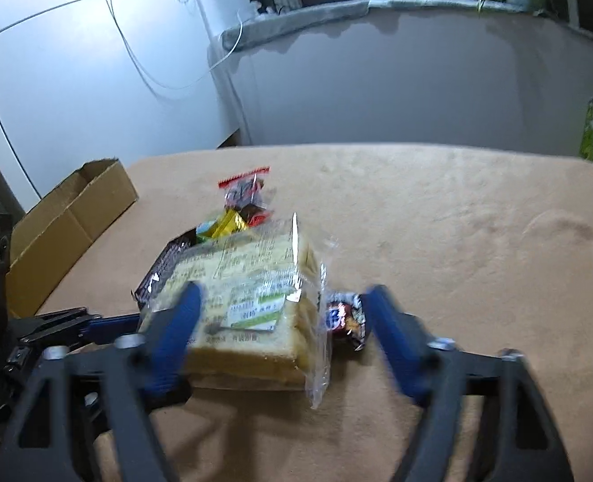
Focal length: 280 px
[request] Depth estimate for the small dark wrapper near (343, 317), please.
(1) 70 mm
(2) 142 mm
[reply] (2)
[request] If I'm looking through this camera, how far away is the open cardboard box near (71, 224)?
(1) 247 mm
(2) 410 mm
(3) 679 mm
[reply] (1)
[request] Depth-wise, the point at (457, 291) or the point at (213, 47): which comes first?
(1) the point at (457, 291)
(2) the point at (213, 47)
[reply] (1)
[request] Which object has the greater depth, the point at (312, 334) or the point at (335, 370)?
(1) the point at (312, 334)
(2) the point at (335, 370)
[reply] (2)
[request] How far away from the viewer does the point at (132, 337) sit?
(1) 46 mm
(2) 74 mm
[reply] (2)
